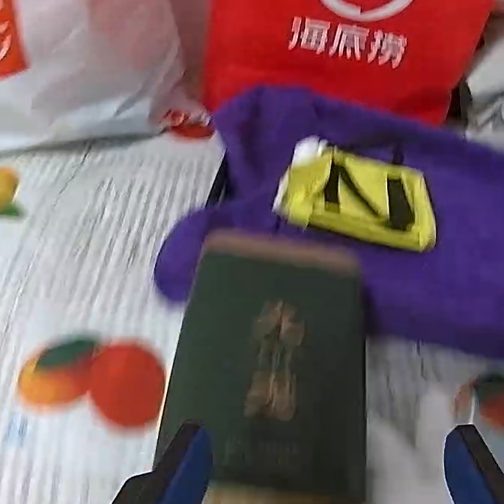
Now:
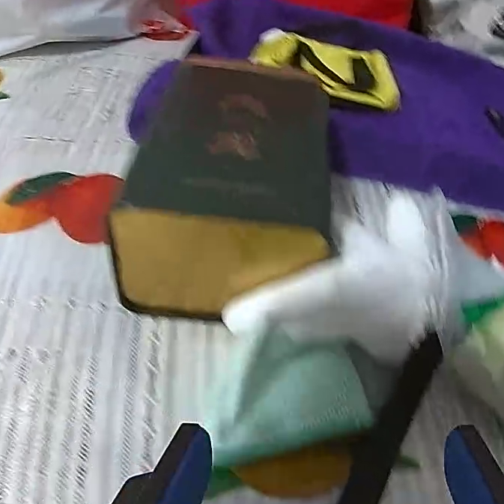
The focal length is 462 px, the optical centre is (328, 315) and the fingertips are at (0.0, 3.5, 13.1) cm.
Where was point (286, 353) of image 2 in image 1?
out of view
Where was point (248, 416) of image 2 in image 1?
out of view
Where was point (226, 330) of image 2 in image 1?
out of view
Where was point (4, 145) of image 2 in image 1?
[26, 283]
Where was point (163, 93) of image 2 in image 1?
[192, 273]
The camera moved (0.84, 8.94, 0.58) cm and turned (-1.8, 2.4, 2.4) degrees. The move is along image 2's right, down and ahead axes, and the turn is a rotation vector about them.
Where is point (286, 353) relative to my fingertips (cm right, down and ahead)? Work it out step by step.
Match in image 1: out of view, so can't triangulate
Depth: about 17.0 cm
Right of the camera = (x - centre x) * depth / focal length = (286 - 328) * 17.0 / 462 = -1.5 cm
Down from the camera = (y - centre y) * depth / focal length = (353 - 315) * 17.0 / 462 = 1.4 cm
From the fingertips = (right, down, depth) - fingertips = (-1.5, 1.4, 17.0) - (0.0, 3.5, 13.1) = (-1.5, -2.1, 3.9) cm
Would closing now pinch that exact spot? no
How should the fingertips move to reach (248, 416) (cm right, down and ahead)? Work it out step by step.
Match in image 1: out of view, so can't triangulate
Depth: about 16.1 cm
Right of the camera = (x - centre x) * depth / focal length = (248 - 328) * 16.1 / 462 = -2.8 cm
Down from the camera = (y - centre y) * depth / focal length = (416 - 315) * 16.1 / 462 = 3.5 cm
From the fingertips = (right, down, depth) - fingertips = (-2.8, 3.5, 16.1) - (0.0, 3.5, 13.1) = (-2.8, 0.0, 3.0) cm
Would closing now pinch that exact spot? no
